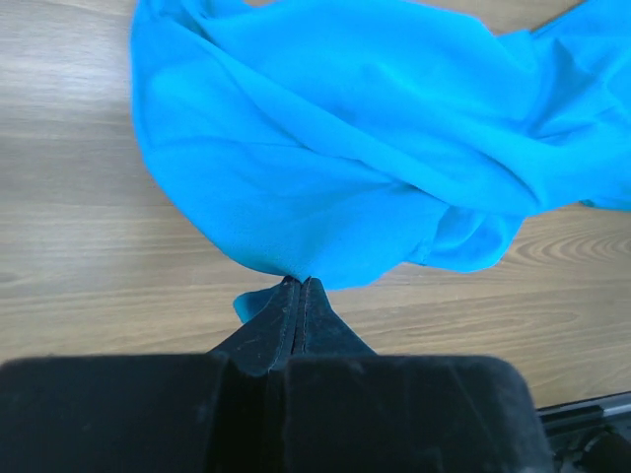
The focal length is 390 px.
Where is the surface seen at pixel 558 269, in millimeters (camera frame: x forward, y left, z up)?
(361, -227, -26)

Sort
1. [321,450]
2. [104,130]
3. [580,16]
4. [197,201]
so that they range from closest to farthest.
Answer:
[321,450], [197,201], [104,130], [580,16]

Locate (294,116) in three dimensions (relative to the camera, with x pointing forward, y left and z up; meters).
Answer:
(0.198, 0.012, 0.064)

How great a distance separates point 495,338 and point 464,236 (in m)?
0.142

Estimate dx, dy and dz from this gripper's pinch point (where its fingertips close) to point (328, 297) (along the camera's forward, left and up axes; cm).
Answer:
(14.4, -1.4, -2.6)

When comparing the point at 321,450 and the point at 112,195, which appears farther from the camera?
the point at 112,195

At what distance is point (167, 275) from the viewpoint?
0.252 meters

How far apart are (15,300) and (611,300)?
1.704 feet

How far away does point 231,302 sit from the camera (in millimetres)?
272

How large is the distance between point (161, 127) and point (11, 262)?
0.125 metres

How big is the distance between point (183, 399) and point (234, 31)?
7.67 inches

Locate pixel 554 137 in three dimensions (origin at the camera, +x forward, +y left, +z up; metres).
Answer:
(0.275, -0.170, 0.075)

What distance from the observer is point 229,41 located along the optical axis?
0.187 metres

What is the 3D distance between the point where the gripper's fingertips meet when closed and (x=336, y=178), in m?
0.088

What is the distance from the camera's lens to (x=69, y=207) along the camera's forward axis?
223mm

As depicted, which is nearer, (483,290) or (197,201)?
(197,201)

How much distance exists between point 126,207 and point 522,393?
9.56 inches

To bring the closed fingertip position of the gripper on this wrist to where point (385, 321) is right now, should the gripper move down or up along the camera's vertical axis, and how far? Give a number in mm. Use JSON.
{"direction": "down", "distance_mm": 50}

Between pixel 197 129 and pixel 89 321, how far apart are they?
0.490 ft

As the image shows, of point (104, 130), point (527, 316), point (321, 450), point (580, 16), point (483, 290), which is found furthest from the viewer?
point (527, 316)

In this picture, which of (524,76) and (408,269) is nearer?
(524,76)

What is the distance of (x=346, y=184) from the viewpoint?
222 mm

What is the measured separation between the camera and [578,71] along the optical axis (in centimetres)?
25.2

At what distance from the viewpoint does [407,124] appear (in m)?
0.226

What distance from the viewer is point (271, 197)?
0.204 metres

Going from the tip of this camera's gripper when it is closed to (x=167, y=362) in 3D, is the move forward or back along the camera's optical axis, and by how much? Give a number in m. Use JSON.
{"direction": "back", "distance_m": 0.116}

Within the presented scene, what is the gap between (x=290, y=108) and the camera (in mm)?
195
